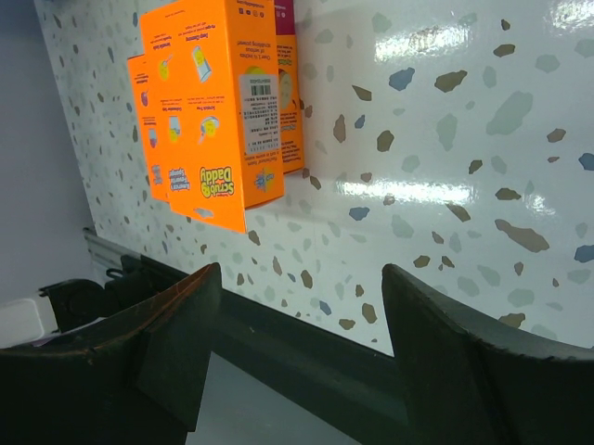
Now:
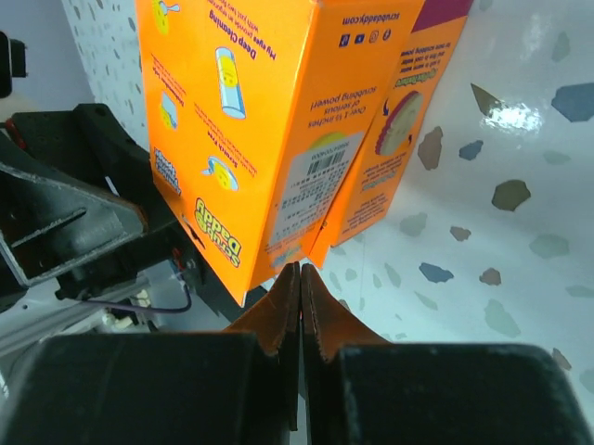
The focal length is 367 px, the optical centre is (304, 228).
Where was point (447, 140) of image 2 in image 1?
[347, 120]
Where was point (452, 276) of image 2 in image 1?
[369, 210]
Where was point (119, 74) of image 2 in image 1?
[111, 150]
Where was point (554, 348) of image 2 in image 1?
[432, 231]
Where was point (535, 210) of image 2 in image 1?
[398, 145]
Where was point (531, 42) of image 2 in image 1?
[372, 57]
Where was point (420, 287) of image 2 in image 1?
[353, 229]
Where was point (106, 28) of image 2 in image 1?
[103, 115]
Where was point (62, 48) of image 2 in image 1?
[56, 142]
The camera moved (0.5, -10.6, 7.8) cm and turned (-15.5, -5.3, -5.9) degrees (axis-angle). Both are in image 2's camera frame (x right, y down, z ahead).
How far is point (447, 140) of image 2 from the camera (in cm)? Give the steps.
Same point in image 1: (347, 120)
Lens distortion: small
With the camera's turn undone = (347, 120) rotated by (15.5, 5.3, 5.9) degrees = (408, 4)
Disparity in y = 4 - 140 = -136 px
Pixels from centre = 4 - 228 = -224 px
Depth = (focal length * move down - pixels from centre * move ahead) / disparity = (367 * (-10.6) - (-224) * 7.8) / (-136) = (-3890.2 - (-1747.2)) / (-136) = -2143 / (-136) = 15.8 cm
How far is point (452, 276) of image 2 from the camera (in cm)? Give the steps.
Same point in image 1: (369, 210)
Lens distortion: small
With the camera's turn undone = (369, 210) rotated by (15.5, 5.3, 5.9) degrees = (416, 114)
Disparity in y = 114 - 276 = -162 px
Pixels from centre = 114 - 228 = -114 px
Depth = (focal length * move down - pixels from centre * move ahead) / disparity = (367 * (-10.6) - (-114) * 7.8) / (-162) = (-3890.2 - (-889.2)) / (-162) = -3001 / (-162) = 18.5 cm
